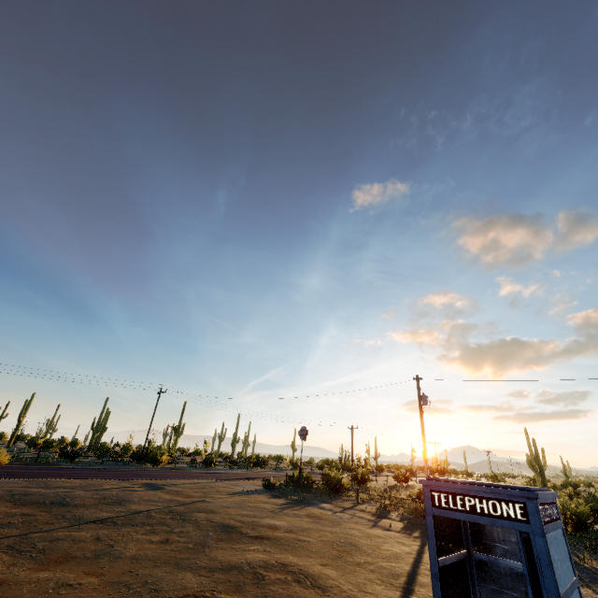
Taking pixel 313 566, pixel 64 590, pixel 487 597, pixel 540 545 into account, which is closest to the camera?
pixel 540 545

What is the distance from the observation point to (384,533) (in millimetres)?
12750

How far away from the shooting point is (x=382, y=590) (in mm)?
7332

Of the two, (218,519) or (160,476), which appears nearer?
(218,519)

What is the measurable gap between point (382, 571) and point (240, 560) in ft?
13.4

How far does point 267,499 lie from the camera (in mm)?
18188

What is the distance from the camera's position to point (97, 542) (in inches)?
350

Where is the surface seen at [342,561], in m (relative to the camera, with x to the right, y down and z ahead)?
(1.33, 8.03, 9.16)

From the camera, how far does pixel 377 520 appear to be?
50.2 ft

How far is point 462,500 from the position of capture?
2.88 metres

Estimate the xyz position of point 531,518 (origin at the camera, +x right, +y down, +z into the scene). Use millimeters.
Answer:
(1951, 1841, 2512)

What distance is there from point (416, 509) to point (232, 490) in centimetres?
1184

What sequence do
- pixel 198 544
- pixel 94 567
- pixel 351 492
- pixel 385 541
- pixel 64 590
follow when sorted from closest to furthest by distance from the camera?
1. pixel 64 590
2. pixel 94 567
3. pixel 198 544
4. pixel 385 541
5. pixel 351 492

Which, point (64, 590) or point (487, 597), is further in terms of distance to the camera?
point (64, 590)

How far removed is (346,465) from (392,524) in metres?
42.7

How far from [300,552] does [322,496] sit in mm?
13937

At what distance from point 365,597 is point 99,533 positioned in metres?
8.47

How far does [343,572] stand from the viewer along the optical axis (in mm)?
8266

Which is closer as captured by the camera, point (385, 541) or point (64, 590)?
point (64, 590)

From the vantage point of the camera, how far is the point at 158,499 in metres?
15.1

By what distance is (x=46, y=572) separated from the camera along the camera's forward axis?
6.86 m

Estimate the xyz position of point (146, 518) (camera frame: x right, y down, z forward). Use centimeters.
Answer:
(-607, 870, 1188)

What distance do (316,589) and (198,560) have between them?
335cm
